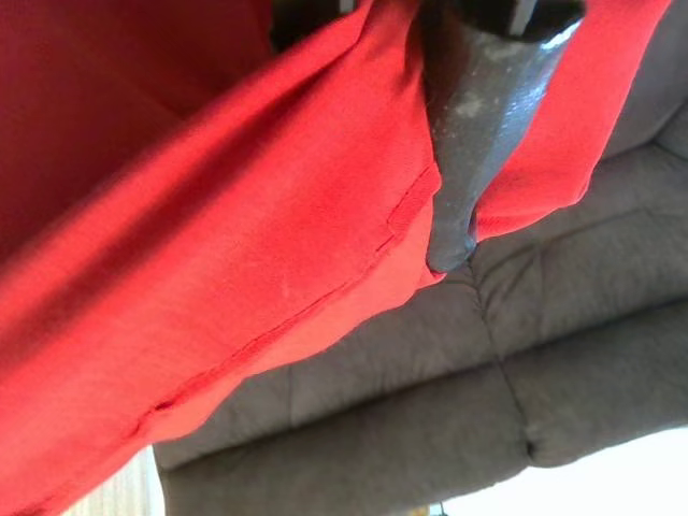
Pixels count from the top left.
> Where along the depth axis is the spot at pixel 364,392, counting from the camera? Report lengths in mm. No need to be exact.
It's about 827 millimeters away.
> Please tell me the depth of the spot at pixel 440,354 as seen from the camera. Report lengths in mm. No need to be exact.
Depth: 843 millimeters.
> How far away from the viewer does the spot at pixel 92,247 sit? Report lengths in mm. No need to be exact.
66 millimeters, roughly.
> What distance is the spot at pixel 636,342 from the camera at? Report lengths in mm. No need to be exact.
Looks like 816 millimeters.
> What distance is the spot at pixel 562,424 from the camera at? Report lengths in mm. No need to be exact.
Its depth is about 789 millimeters.
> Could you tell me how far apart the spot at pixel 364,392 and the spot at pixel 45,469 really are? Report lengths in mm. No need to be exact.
792 millimeters or so.
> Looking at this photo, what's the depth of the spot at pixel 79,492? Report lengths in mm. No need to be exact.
Roughly 76 millimeters.
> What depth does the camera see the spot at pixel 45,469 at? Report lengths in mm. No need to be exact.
The spot at pixel 45,469 sits about 71 millimeters away.
